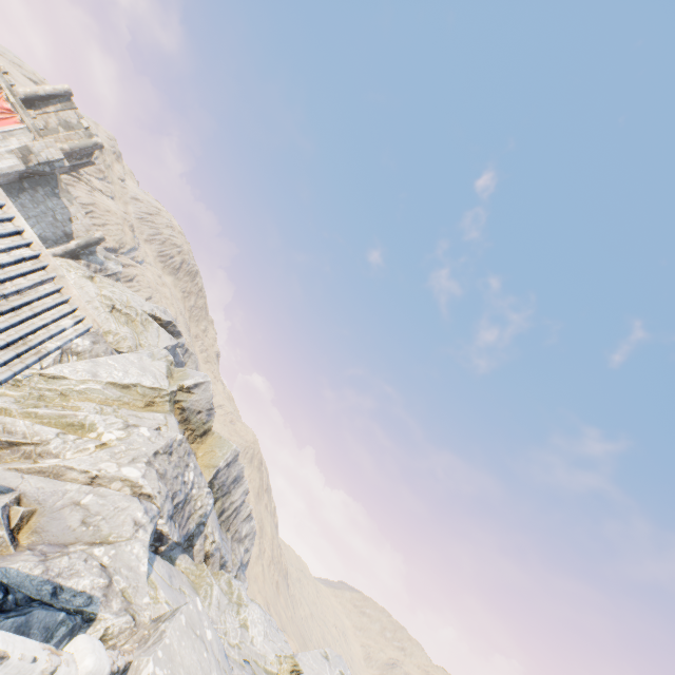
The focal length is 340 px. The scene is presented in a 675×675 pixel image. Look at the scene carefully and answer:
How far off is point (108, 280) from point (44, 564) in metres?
31.6

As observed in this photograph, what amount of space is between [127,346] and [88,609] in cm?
2397

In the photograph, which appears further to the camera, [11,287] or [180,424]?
[180,424]

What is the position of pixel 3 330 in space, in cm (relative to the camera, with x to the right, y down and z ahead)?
(-444, -9, 448)

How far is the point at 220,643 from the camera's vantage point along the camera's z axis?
34.3 feet

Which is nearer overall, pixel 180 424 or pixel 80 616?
pixel 80 616

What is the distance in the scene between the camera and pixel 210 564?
21.9m

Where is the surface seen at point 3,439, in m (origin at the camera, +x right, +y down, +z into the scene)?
(-13.41, 4.09, 13.55)

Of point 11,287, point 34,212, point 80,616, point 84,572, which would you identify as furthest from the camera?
point 34,212

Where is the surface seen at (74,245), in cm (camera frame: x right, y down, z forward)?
(-2489, -873, 3192)

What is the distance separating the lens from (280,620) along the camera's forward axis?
172ft

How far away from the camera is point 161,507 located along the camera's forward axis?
15266 mm

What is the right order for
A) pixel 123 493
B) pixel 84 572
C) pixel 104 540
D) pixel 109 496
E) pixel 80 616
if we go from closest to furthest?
pixel 80 616 < pixel 84 572 < pixel 104 540 < pixel 109 496 < pixel 123 493

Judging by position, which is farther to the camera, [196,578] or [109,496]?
[196,578]

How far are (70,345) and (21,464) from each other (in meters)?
13.9

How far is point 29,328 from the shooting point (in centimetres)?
479

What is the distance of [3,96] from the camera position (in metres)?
26.3

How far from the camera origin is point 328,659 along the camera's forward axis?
1617 cm

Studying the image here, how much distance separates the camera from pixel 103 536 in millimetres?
11266

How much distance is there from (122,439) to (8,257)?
45.8 feet

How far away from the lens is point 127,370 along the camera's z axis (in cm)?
2434

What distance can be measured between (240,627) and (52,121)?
4428 centimetres

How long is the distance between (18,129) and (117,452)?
29595mm
